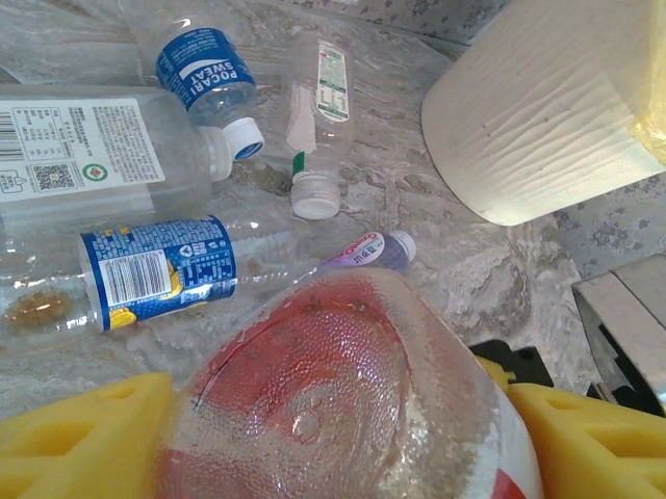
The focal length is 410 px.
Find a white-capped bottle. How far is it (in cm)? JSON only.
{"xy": [317, 78], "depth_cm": 34.6}
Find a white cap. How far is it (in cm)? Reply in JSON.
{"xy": [244, 135], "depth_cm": 30.6}
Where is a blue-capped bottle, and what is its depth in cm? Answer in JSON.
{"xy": [195, 57], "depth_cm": 28.8}
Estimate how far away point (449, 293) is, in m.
0.429
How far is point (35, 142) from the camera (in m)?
0.222
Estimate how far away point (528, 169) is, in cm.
41.7
